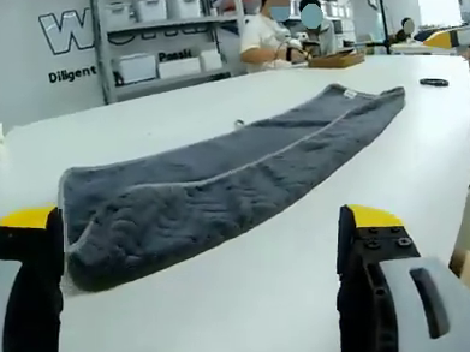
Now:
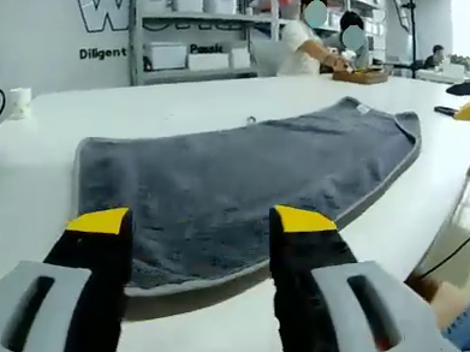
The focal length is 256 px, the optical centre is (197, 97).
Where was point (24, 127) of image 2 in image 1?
[1, 167]
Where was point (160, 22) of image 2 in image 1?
[126, 34]
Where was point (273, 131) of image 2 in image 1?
[264, 132]
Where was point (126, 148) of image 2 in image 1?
[112, 174]
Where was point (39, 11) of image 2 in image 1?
[3, 39]
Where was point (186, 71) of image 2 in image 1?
[158, 81]
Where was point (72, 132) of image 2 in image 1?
[52, 165]
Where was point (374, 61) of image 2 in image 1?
[345, 44]
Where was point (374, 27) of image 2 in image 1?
[340, 10]
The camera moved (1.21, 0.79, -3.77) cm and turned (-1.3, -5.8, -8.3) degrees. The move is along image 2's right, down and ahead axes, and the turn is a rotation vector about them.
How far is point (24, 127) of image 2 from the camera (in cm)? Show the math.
Match in image 1: (1, 167)
Lens distortion: too large to triangulate
Depth: about 53.4 cm
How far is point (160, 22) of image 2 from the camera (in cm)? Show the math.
Match in image 1: (126, 34)
Lens distortion: small
Corrected for the turn = (126, 34) rotated by (1.3, 5.8, 8.3) degrees = (163, 22)
Disparity in x = 163 - 160 = 3 px, too small to triangulate
Depth: about 286.8 cm
